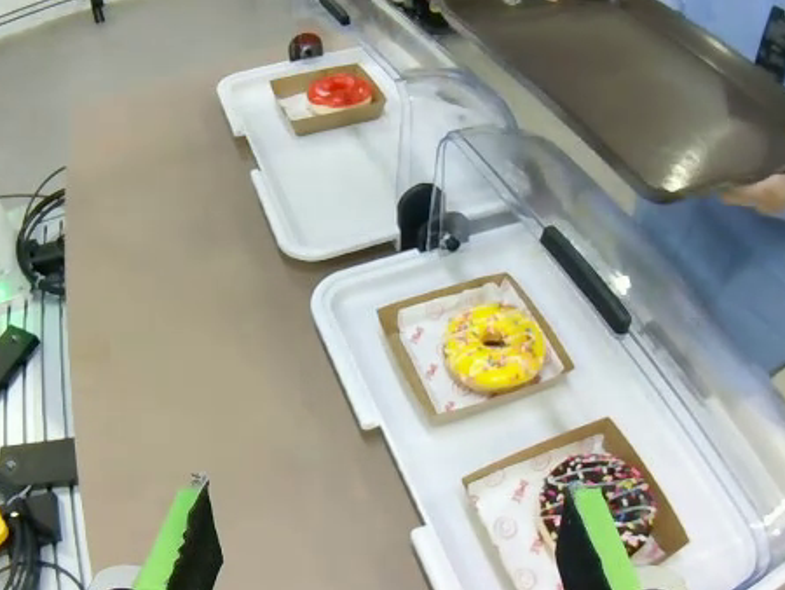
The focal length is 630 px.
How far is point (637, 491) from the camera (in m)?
0.441
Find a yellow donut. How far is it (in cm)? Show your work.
Pixel: (492, 343)
Endpoints: (443, 349), (545, 349)
Size in the image = 545 - 443 = 102 px
Actual size ≈ 9.2 cm
Distance from the camera = focal length × actual size / size in the image = 630 × 9.2 / 102 = 56.8 cm
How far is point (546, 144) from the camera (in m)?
0.511
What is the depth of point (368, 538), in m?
0.479
